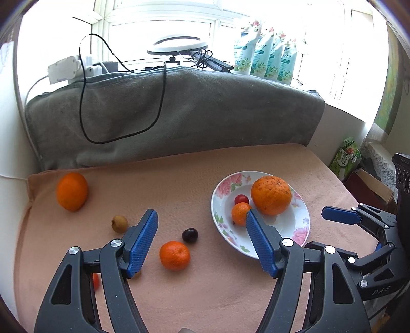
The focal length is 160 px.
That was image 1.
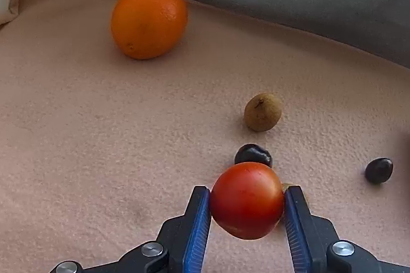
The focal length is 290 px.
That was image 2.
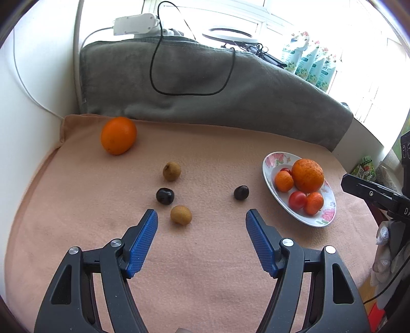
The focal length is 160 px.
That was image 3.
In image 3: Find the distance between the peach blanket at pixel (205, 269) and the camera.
15.1 centimeters
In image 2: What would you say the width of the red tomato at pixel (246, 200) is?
2.9 centimeters
